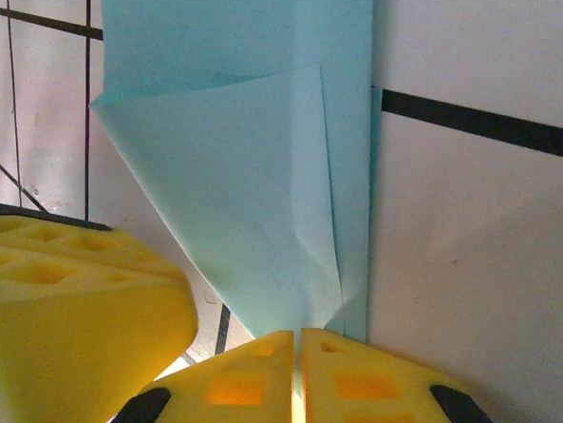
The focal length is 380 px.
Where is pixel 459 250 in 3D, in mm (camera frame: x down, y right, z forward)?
(7, 32, 66)

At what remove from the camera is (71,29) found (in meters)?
0.157

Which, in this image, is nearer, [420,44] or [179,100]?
[420,44]

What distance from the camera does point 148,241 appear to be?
0.461ft

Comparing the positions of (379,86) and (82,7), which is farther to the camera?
(82,7)

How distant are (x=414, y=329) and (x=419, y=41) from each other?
0.054 metres

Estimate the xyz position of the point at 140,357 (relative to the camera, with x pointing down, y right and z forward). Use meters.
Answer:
(0.030, -0.028, 0.076)

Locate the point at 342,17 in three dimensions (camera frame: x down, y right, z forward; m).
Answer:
(-0.039, 0.012, 0.074)

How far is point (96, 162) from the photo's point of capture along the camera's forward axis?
16.1 centimetres

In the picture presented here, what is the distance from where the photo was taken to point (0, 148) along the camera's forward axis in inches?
10.19

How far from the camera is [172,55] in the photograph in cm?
11.1

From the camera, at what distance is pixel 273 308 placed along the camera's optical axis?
0.100 meters

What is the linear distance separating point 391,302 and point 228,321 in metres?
0.056

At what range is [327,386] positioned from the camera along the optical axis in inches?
2.50

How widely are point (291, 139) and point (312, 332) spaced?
1.75 inches

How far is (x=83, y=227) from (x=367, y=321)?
0.080m

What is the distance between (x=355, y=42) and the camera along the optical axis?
0.073 metres

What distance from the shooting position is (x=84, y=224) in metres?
0.106

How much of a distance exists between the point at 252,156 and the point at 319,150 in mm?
20

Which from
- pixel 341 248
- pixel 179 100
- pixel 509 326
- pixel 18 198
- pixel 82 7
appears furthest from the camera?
pixel 18 198

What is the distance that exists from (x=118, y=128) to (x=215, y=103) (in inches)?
2.01

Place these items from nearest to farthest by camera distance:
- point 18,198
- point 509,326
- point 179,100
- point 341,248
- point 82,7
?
point 509,326, point 341,248, point 179,100, point 82,7, point 18,198

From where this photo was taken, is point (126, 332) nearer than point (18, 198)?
Yes
